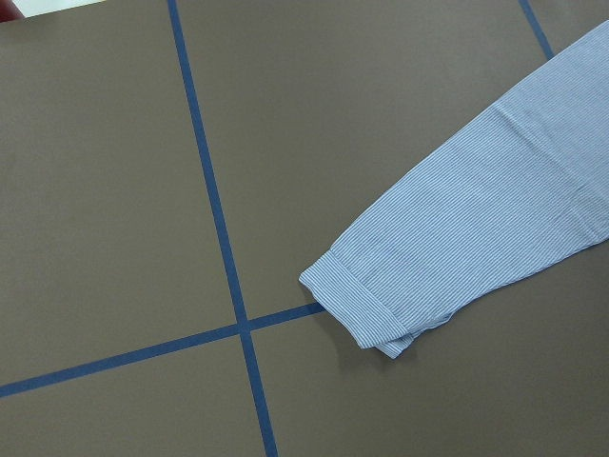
(1) Tell me the distance between the point at (355, 226) and the point at (564, 431). Report lengths in mm. Tell me briefly.
Solution: About 264 mm apart.
(2) I'd like the distance from the camera to the point at (422, 21). Report lengths in mm. Tell me briefly.
Solution: Roughly 507 mm from the viewpoint.
(3) does the point at (99, 153) sit closer to the lens than the point at (564, 431) does
Solution: nope
(4) How far does the camera sit from the point at (600, 405), in mm? Tell me briefly.
Solution: 401 mm, roughly.
